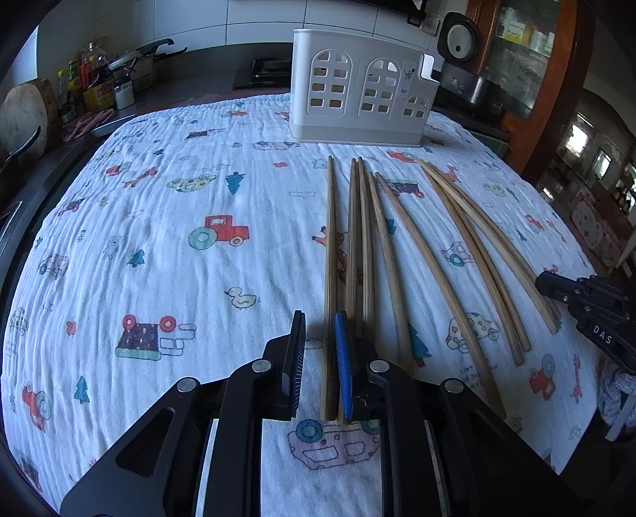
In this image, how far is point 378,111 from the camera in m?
0.259

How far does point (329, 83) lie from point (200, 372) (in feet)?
0.941

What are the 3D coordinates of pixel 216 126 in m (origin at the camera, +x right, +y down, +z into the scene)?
(-0.154, -0.192, 0.299)

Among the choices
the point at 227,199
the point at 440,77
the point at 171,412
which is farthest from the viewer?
the point at 440,77

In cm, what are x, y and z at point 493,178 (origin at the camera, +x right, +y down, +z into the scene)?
(26.7, -12.1, 29.7)

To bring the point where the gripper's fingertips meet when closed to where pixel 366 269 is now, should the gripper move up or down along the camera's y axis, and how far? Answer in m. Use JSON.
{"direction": "up", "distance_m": 0.027}

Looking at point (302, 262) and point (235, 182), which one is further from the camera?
point (235, 182)

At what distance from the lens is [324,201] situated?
202 mm

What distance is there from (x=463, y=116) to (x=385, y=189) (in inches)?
32.13

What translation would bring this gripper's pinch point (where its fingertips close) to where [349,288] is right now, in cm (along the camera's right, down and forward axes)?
(1.7, -1.6, 1.7)

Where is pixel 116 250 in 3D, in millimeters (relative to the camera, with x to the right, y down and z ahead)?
(-163, -5, 145)

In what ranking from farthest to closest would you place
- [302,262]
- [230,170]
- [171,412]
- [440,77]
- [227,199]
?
[440,77] > [230,170] > [227,199] > [302,262] > [171,412]

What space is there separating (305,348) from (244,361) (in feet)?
0.109

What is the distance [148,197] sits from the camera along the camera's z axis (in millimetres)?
186

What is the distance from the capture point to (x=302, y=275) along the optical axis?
15.3 centimetres

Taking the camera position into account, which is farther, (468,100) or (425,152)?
(468,100)

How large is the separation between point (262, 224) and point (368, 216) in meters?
0.081

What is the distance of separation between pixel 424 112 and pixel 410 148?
58mm

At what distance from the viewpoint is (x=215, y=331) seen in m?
0.123

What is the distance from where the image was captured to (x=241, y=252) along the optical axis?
0.521 feet

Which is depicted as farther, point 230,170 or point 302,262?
point 230,170

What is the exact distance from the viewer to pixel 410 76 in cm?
22.2

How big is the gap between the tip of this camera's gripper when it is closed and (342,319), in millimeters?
18

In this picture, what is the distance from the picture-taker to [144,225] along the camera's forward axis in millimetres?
164

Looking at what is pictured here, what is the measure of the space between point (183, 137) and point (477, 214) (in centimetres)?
37.7

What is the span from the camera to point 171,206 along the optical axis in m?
0.181

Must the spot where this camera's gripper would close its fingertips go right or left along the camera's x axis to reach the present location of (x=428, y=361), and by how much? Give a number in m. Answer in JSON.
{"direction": "right", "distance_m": 0.063}
